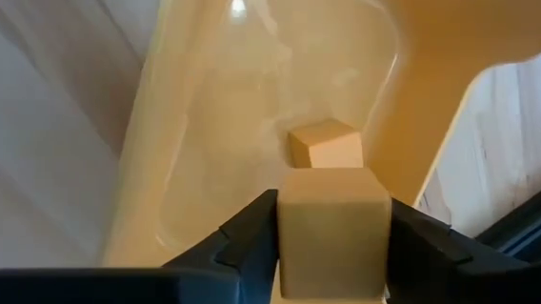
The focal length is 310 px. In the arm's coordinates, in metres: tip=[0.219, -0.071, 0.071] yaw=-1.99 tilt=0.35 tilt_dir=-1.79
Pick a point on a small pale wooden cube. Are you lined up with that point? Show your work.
Small pale wooden cube: pixel (330, 233)
Going straight down, the gripper lands at: (327, 202)
Gap right in the picture ≈ -0.011 m
Gap up in the picture ≈ 0.004 m
Picture right, in the arm's axes = (cos(yaw), sin(yaw)) = (cos(-1.99), sin(-1.99)) = (-0.407, -0.913)
Picture up, in the arm's axes = (-sin(yaw), cos(yaw)) = (0.913, -0.407)
Move = gap right × picture right + gap up × picture up = -0.011 × (-0.407, -0.913) + 0.004 × (0.913, -0.407) = (0.008, 0.008) m
Goal = tip + move = (0.219, -0.071) + (0.008, 0.008) = (0.227, -0.063) m
Length of the move = √(0.008² + 0.008²) = 0.011 m
Lined up (within 0.02 m)? 0.011 < 0.02, so yes
